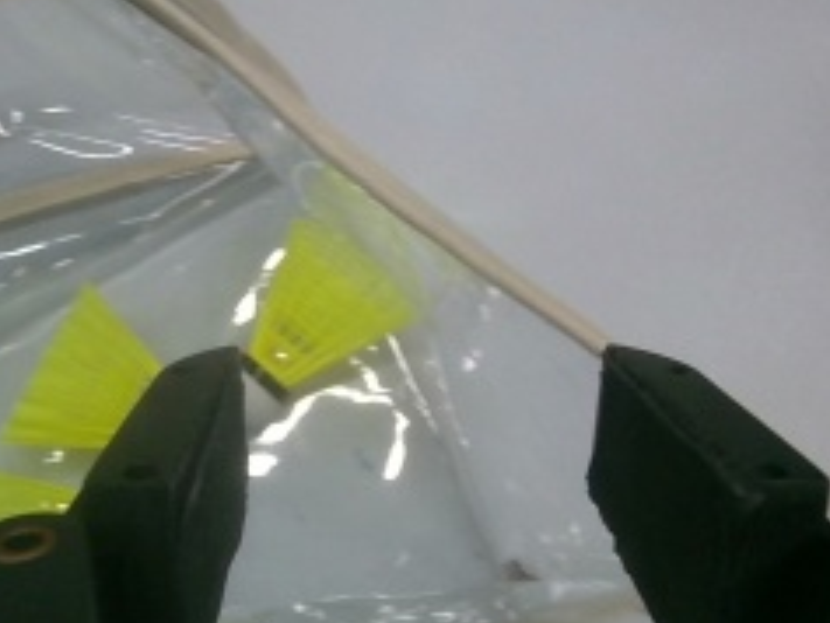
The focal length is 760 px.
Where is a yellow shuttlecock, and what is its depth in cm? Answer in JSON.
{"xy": [96, 369], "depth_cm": 30.2}
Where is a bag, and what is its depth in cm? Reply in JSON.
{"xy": [19, 194], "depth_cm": 32.1}
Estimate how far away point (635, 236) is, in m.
0.399
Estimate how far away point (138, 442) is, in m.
0.079
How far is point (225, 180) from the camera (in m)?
0.346
